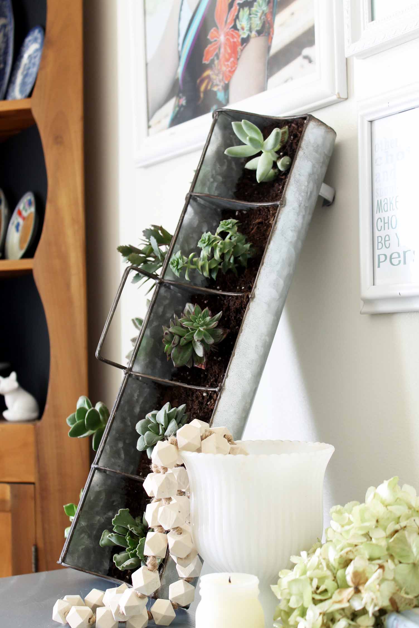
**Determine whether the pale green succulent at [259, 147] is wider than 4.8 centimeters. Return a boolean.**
true

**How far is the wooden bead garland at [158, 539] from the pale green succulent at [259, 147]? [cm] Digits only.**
49.6

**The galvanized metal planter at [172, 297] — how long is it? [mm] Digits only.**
625

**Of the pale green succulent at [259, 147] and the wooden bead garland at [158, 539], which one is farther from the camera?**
pale green succulent

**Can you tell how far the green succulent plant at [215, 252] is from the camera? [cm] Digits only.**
121.8

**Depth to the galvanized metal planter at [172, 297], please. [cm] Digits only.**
126.9

